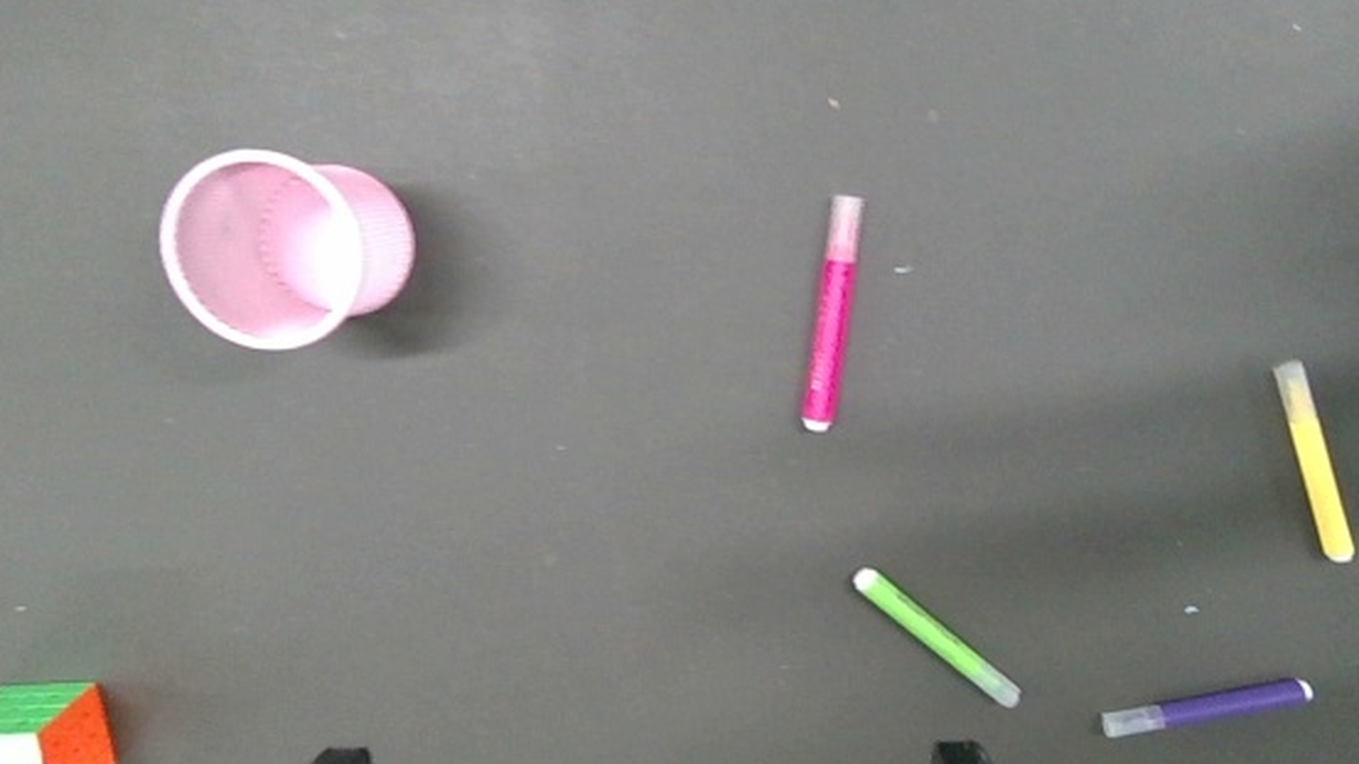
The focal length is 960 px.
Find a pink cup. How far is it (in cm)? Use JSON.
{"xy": [281, 246], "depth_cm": 52.3}
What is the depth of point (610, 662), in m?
0.596
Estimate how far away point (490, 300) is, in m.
0.538
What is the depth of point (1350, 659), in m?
0.612
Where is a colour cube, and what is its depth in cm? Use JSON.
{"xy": [30, 750], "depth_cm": 53.5}
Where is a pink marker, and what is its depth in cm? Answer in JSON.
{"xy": [826, 357], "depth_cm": 54.3}
